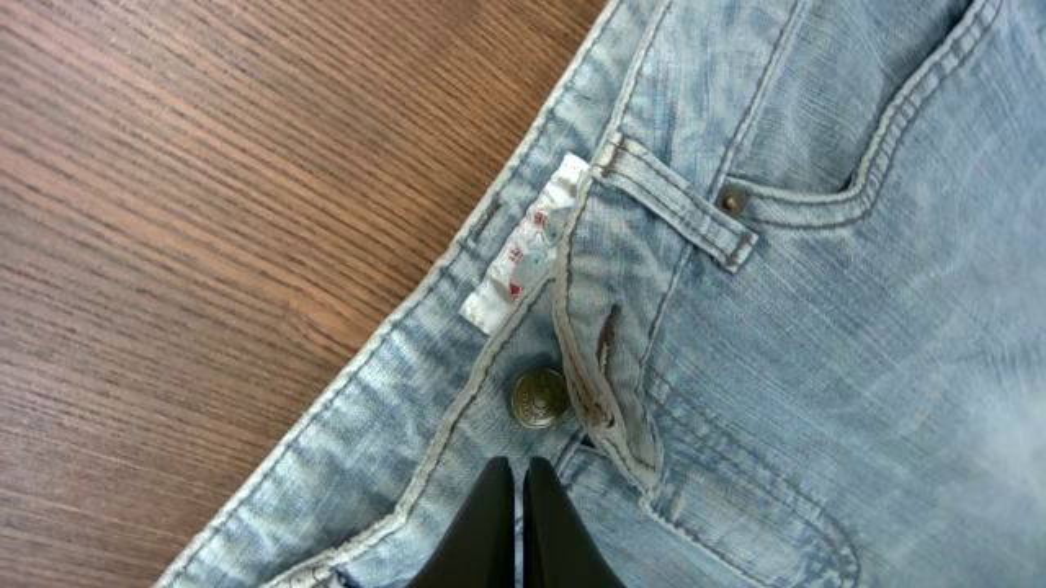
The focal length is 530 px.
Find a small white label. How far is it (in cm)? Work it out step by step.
Position in the image: (525, 258)
Edge pixels: (477, 325), (588, 165)
Size in the image = sqrt((588 - 477)^2 + (325 - 165)^2) = 195 px
True size: about 5.0 cm
Depth = focal length * true size / size in the image = 530 * 5.0 / 195 = 13.6 cm
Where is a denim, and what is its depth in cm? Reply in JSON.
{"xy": [793, 343], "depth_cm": 16.2}
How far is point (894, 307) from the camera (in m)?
0.17
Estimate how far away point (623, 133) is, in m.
0.14
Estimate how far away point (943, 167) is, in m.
0.17
